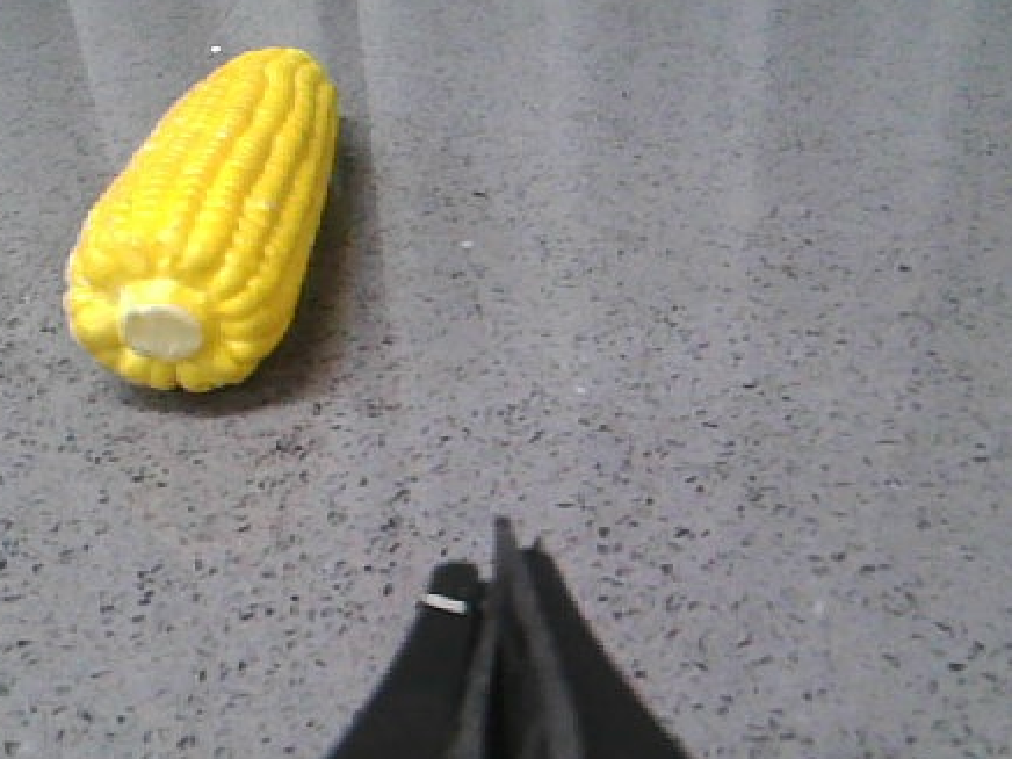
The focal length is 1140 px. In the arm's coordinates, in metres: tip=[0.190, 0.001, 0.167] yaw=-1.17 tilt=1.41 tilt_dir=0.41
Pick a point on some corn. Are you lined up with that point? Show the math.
Corn: pixel (189, 261)
Going straight down, the gripper lands: below the image
Error right in the image ~ -0.065 m
Error up in the image ~ 0.131 m
Image right, in the arm's axes = (cos(yaw), sin(yaw)) = (cos(-1.17), sin(-1.17)) = (0.390, -0.921)
Image up, in the arm's axes = (-sin(yaw), cos(yaw)) = (0.921, 0.390)
Move = error right * image right + error up * image up = -0.065 * (0.390, -0.921) + 0.131 * (0.921, 0.390) = (0.095, 0.111) m
New position = tip + move = (0.190, 0.001) + (0.095, 0.111) = (0.285, 0.112) m
Length of the move = sqrt(0.095**2 + 0.111**2) = 0.146 m
Lined up (within 0.02 m)? 0.146 >= 0.02, so no
